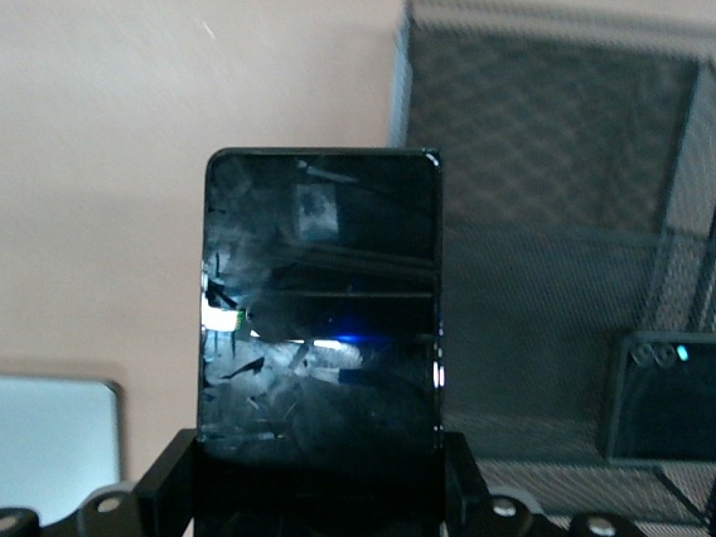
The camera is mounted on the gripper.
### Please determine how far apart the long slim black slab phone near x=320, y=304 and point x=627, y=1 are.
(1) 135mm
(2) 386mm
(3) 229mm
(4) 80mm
(2) 386mm

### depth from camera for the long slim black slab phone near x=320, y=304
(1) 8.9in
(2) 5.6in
(2) 5.6in

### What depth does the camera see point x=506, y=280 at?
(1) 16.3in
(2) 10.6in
(1) 16.3in

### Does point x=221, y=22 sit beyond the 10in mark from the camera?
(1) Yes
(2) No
(1) Yes

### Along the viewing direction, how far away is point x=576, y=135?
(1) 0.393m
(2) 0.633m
(1) 0.393m

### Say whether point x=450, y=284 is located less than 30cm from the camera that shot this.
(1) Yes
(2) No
(2) No

